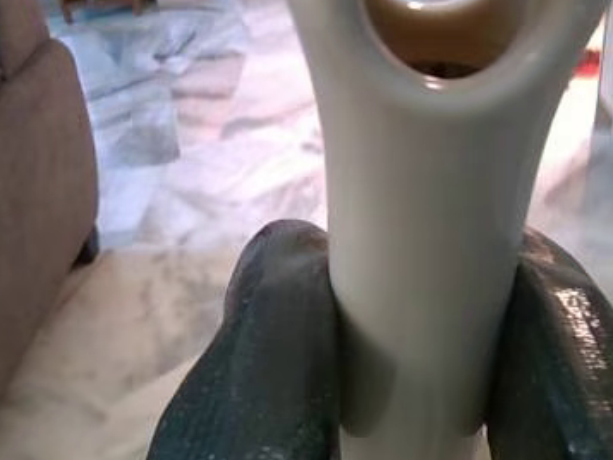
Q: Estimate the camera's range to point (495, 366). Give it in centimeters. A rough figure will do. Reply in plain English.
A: The range from the camera to point (495, 366) is 8 cm.
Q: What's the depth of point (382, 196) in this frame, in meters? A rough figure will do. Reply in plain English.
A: The camera is separated from point (382, 196) by 0.07 m.
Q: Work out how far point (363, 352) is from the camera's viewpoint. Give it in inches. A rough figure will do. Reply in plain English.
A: The distance between the lens and point (363, 352) is 3 in.
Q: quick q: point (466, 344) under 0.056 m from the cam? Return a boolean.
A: False
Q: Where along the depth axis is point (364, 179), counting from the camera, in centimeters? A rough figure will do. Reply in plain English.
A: Point (364, 179) appears at a camera distance of 7 cm.
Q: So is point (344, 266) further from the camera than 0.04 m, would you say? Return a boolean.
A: True
